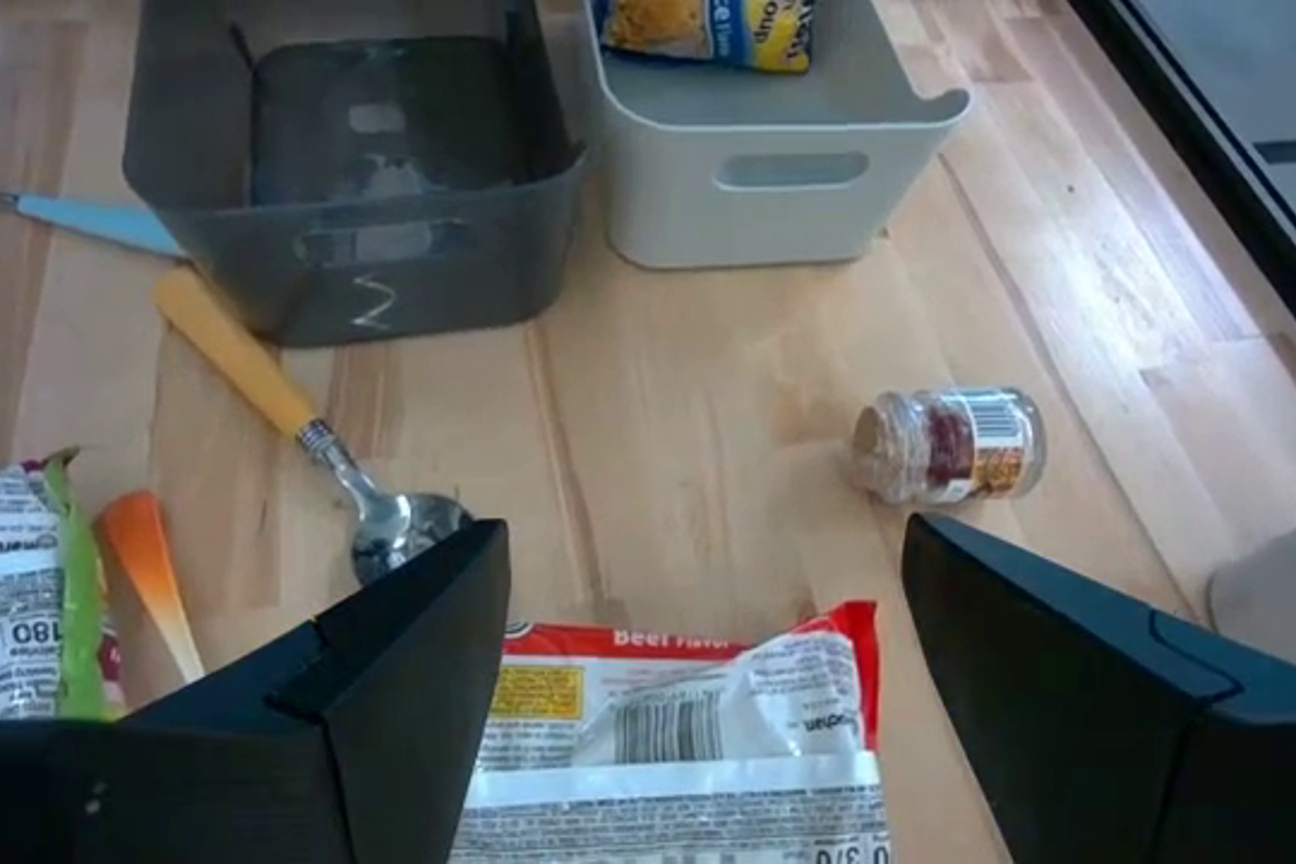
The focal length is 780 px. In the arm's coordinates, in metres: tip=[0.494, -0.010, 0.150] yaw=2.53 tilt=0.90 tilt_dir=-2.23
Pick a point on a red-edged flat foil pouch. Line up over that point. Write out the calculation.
Red-edged flat foil pouch: at (680, 706)
Where the gripper would land: (663, 726)
Offset right in the image ≈ 0.004 m
Offset up in the image ≈ 0.005 m
Image right, in the arm's axes = (cos(yaw), sin(yaw)) = (cos(2.53), sin(2.53)) = (-0.819, 0.574)
Image up, in the arm's axes = (-sin(yaw), cos(yaw)) = (-0.574, -0.819)
Move = offset right × image right + offset up × image up = 0.004 × (-0.819, 0.574) + 0.005 × (-0.574, -0.819) = (-0.006, -0.002) m
Goal = tip + move = (0.494, -0.010) + (-0.006, -0.002) = (0.488, -0.012) m
Length of the move = √((-0.006)² + (-0.002)²) = 0.006 m
Already lined up (within 0.02 m)? 0.006 < 0.02, so yes
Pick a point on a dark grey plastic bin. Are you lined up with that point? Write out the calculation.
Dark grey plastic bin: at (356, 166)
Where the gripper would land: (663, 726)
Offset right in the image ≈ -0.135 m
Offset up in the image ≈ 0.234 m
Image right, in the arm's axes = (cos(yaw), sin(yaw)) = (cos(2.53), sin(2.53)) = (-0.819, 0.574)
Image up, in the arm's axes = (-sin(yaw), cos(yaw)) = (-0.574, -0.819)
Move = offset right × image right + offset up × image up = -0.135 × (-0.819, 0.574) + 0.234 × (-0.574, -0.819) = (-0.024, -0.269) m
Goal = tip + move = (0.494, -0.010) + (-0.024, -0.269) = (0.470, -0.279) m
Length of the move = √((-0.024)² + (-0.269)²) = 0.270 m
Lined up (within 0.02 m)? 0.270 ≥ 0.02, so no
